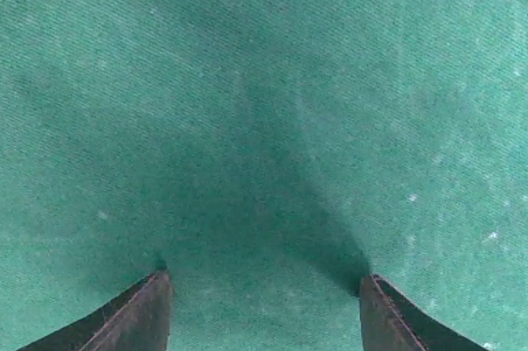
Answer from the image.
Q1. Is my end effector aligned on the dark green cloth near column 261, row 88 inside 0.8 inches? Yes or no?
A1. no

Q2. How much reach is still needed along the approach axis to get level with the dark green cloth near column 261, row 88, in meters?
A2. 0.030

